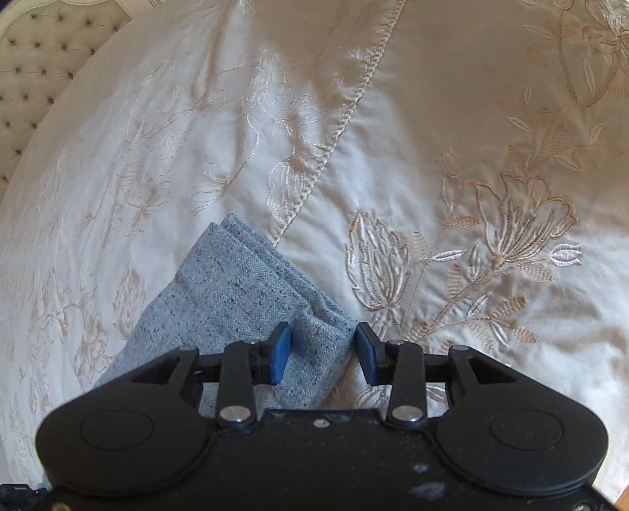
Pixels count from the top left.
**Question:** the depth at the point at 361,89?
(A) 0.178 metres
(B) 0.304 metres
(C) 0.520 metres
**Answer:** A

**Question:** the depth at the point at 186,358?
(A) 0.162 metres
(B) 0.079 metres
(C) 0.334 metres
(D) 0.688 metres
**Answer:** B

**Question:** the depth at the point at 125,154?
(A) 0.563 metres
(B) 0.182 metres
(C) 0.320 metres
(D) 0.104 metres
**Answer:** C

